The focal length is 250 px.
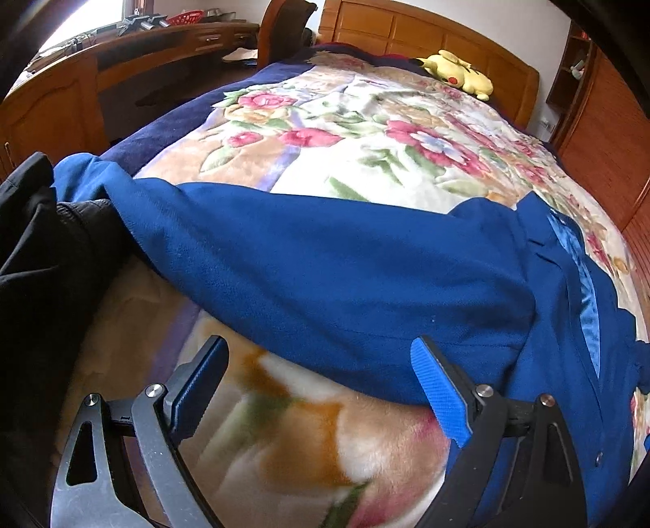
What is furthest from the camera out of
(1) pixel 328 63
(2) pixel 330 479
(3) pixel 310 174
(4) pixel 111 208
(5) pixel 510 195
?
(1) pixel 328 63

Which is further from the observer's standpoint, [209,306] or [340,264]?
[340,264]

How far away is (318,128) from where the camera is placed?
307mm

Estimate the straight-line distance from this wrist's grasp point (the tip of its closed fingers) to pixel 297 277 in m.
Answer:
0.034

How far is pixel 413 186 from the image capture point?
0.797 feet

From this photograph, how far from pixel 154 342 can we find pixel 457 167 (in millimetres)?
407

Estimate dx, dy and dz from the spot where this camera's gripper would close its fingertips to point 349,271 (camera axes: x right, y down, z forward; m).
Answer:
(0.017, -0.035, 0.005)

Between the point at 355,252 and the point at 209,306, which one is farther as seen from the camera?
the point at 355,252

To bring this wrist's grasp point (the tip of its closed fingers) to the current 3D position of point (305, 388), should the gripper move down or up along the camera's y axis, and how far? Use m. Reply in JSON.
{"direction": "down", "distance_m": 0.023}

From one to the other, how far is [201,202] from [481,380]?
20.8 cm

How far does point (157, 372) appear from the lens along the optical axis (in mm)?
107

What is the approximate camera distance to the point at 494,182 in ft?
1.034

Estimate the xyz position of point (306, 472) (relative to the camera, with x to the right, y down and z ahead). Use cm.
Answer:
(-0.6, 9.4, 9.1)

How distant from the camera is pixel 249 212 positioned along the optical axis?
15.6 cm

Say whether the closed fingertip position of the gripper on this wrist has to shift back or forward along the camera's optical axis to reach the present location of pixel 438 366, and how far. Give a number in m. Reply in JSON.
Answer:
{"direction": "back", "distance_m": 0.049}

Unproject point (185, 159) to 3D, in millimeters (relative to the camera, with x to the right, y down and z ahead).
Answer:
(-143, -121, 222)

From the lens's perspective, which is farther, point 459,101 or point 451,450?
point 459,101

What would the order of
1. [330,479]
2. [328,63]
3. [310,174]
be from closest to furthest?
[330,479]
[310,174]
[328,63]

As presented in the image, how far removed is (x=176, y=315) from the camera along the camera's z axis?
0.419ft

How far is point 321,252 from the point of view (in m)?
0.142

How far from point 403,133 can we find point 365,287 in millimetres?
344

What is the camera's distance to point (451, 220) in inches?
6.98

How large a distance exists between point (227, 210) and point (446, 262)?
144 millimetres

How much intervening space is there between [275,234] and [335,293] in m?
0.051

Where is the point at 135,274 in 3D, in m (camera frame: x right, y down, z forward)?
(-0.126, 0.001, 0.138)

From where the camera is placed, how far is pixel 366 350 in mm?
115

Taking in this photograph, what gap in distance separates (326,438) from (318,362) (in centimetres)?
3.9
